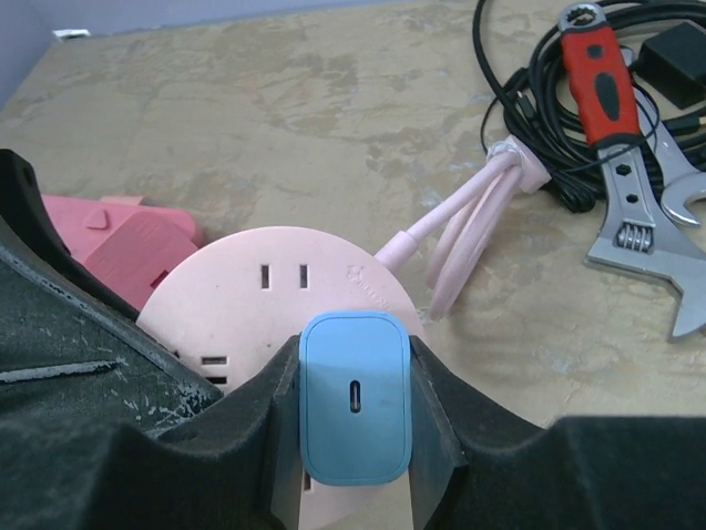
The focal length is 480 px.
the surface at x=661, y=470 camera distance (cm) ... 3
the surface at x=540, y=386/the plug at x=354, y=376 closer to camera ... plug at x=354, y=376
deeper of the surface at x=282, y=439 and the surface at x=135, y=472 ... surface at x=282, y=439
the surface at x=539, y=234 camera depth (cm) ... 30
the surface at x=327, y=91 distance from lens (cm) ... 42
Euclidean distance the plug at x=354, y=376 to the surface at x=327, y=91 (cm) ... 35
